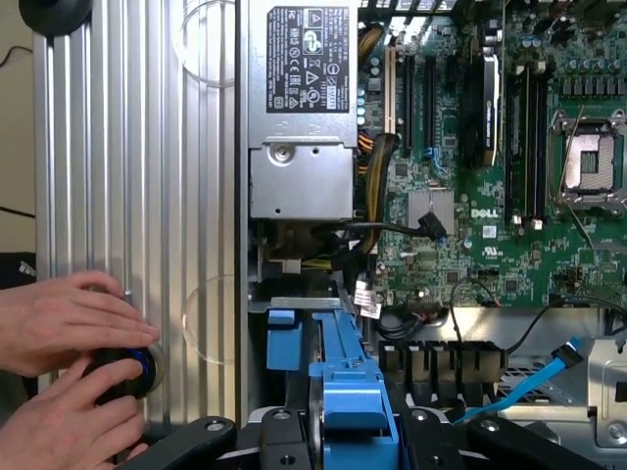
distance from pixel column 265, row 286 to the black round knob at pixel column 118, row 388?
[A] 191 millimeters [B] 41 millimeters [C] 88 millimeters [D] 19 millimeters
[A] 191 millimeters
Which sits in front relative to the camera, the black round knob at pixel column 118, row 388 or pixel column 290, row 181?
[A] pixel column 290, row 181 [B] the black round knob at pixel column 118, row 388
[A] pixel column 290, row 181
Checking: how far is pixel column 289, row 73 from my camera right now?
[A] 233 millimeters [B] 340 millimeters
[A] 233 millimeters
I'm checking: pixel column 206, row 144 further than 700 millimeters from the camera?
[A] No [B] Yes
[A] No
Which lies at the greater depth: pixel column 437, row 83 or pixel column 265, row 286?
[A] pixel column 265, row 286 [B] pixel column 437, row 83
[B] pixel column 437, row 83
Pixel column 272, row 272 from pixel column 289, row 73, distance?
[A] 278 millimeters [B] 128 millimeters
[B] 128 millimeters
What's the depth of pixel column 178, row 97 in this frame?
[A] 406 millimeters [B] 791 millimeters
[A] 406 millimeters
